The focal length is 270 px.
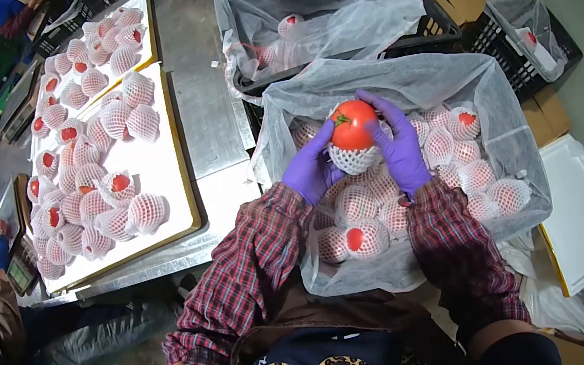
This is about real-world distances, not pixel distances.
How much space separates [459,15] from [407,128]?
1.044 meters

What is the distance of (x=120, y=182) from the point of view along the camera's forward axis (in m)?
0.503

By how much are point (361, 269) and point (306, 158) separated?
0.583ft

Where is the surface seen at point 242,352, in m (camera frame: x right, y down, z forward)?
(-0.054, 0.175, 0.237)

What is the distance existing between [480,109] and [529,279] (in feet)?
4.298

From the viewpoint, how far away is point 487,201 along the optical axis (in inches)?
16.25

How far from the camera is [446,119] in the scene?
55.5 cm

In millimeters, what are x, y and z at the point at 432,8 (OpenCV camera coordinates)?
(314, -405, 463)

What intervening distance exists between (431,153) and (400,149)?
12.05 inches

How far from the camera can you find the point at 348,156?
35.1 centimetres

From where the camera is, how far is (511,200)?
1.285 feet

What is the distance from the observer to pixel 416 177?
0.331 meters

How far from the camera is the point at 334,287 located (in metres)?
0.357

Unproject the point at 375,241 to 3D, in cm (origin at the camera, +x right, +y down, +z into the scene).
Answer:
(15.8, 11.1, 48.9)

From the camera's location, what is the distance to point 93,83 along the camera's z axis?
61.5 cm

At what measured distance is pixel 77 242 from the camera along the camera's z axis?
0.501 m
